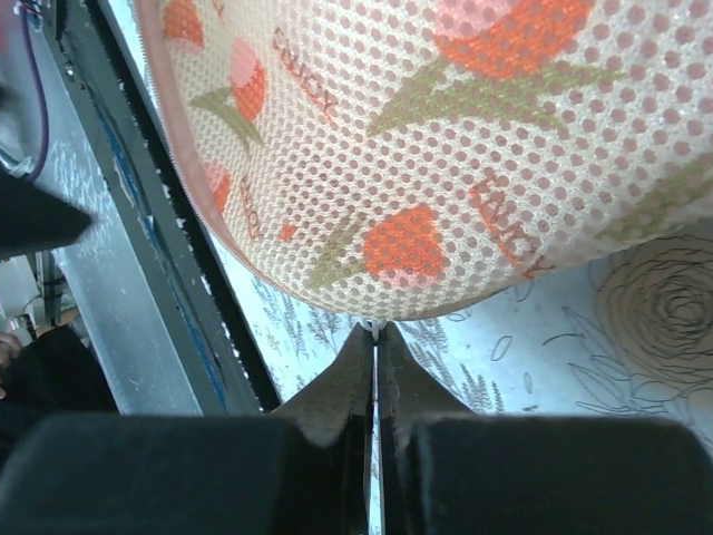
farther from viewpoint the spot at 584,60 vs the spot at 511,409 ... the spot at 511,409
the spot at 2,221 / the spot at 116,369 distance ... 56.1 cm
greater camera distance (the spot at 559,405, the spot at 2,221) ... the spot at 2,221
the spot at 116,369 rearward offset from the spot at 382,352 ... 56.0 cm
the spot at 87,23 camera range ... 37.5 cm
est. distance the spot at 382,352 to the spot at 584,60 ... 7.3 cm
